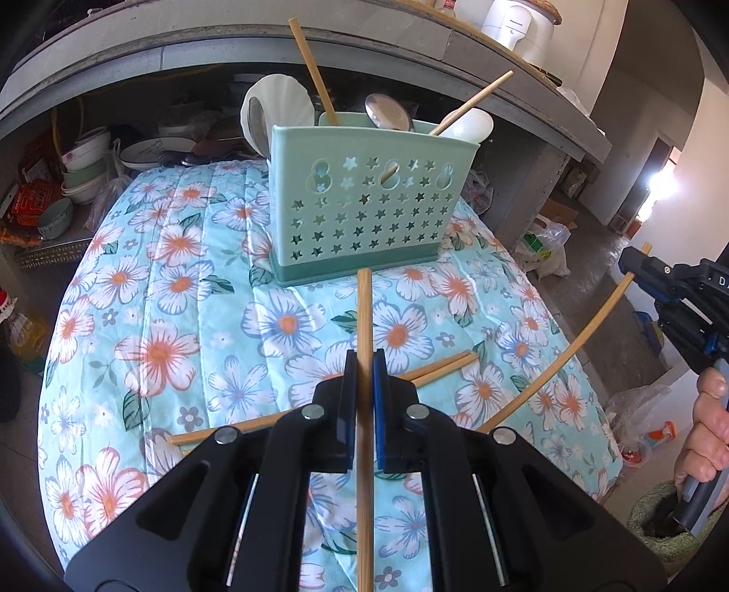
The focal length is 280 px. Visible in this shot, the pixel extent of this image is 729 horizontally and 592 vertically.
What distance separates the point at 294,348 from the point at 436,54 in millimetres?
397

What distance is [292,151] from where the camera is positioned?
165mm

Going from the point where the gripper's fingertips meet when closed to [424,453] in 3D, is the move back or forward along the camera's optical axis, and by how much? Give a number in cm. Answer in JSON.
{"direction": "back", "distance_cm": 6.5}

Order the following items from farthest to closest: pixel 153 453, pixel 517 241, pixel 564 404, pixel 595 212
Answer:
pixel 595 212 > pixel 517 241 > pixel 564 404 > pixel 153 453

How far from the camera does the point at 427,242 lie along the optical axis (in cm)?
29.8

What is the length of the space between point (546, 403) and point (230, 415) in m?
0.29

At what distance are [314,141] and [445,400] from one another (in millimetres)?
211

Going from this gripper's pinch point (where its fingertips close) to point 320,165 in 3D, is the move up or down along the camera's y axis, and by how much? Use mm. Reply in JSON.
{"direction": "up", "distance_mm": 122}

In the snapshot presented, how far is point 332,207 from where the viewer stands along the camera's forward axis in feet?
0.71

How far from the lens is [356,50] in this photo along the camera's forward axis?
0.28 metres

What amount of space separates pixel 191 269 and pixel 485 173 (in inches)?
29.49

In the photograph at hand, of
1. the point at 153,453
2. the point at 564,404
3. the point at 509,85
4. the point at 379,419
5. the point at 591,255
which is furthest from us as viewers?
the point at 591,255

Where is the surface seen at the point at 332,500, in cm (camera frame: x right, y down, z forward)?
(-2.1, 13.0, 13.5)

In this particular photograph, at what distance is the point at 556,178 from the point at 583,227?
2941 millimetres

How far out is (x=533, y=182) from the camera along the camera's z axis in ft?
1.92

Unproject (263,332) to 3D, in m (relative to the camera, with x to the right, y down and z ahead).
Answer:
(-0.080, 0.033, 0.207)

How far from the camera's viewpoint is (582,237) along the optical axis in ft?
7.51

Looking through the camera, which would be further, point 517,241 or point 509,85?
point 517,241

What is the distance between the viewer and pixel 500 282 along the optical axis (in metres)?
0.33

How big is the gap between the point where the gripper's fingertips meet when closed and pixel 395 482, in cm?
9.8

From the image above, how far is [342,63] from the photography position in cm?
29.4

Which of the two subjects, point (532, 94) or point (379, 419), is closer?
point (379, 419)

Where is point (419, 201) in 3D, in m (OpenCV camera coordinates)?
(0.049, -0.083, 0.248)

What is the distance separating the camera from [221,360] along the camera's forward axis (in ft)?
0.59

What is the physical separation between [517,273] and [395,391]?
35.1cm

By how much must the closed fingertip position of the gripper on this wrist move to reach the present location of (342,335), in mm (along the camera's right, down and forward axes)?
(-18, 1, 87)

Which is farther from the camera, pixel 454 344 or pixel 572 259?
pixel 572 259
